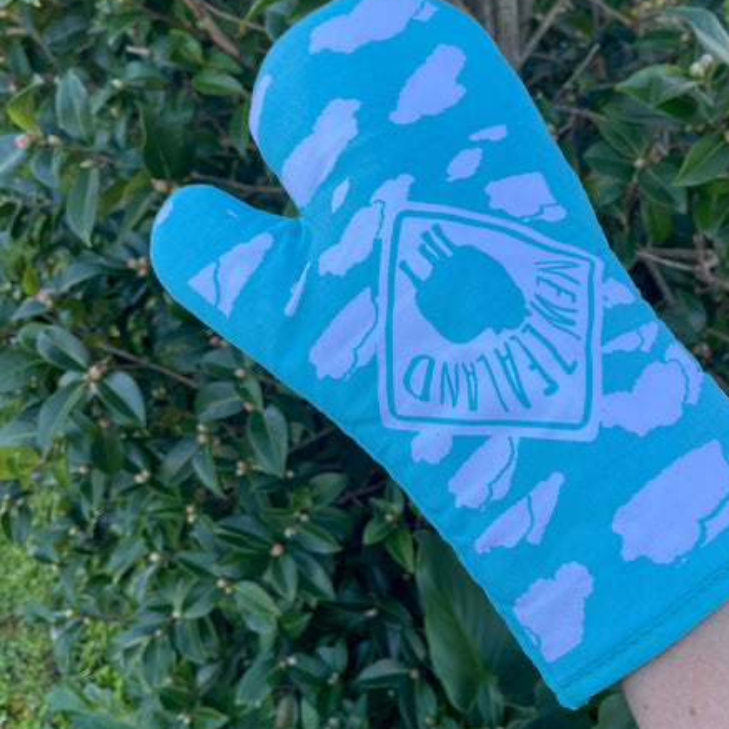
(1) Find how much deeper the green leaf located at (465, 629) is than the oven mitt located at (486, 340) in this image.
Solution: approximately 20.5 cm
(2) Find how much deeper the spot at (614, 114) is than the spot at (510, 433) in this image.
Solution: approximately 12.5 cm
(3) distance camera the spot at (353, 396)
Solution: approximately 44.4 cm
(4) How far is the spot at (678, 104) from me, looking through this camera?
Solution: approximately 50.7 cm
